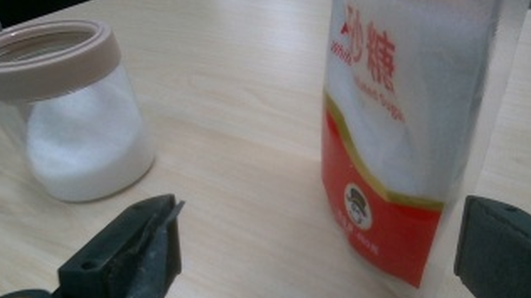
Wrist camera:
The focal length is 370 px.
Q1. How long would the jar be if I held it up to a ruler (centimeters)? Format: JSON
A1. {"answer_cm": 11}

Q2. Set the gripper width for the jar: how wide is it (centimeters)? Format: JSON
A2. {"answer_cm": 7}

